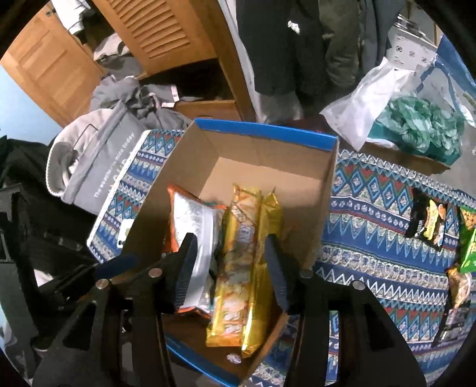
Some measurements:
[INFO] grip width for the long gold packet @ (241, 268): 38 millimeters
